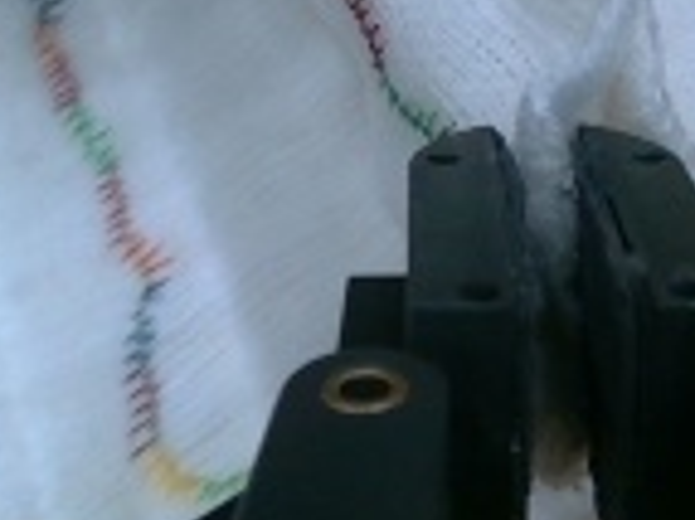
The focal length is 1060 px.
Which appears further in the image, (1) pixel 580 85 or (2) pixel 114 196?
(2) pixel 114 196

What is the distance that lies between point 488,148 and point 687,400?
3.1 centimetres

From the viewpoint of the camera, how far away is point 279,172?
0.178 m

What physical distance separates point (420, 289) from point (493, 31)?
0.142ft

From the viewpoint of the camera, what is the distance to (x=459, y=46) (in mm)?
108

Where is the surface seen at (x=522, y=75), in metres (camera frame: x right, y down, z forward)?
(0.018, -0.019, 0.105)

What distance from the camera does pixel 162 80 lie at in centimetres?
18.9

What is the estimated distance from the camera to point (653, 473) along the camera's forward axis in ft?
0.248

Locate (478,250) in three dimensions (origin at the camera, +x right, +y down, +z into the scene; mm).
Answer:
(10, -1, 79)

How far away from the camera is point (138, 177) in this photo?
0.180m

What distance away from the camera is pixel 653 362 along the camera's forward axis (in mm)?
72

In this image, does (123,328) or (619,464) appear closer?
(619,464)

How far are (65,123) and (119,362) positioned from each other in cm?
4.5

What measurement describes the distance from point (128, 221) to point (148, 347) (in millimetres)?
23

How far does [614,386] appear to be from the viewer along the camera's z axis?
0.260 feet

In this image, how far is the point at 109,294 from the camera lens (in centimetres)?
17.1

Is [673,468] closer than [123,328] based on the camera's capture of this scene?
Yes

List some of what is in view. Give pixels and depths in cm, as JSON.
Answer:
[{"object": "cloth", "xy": [26, 191], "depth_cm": 17.9}]
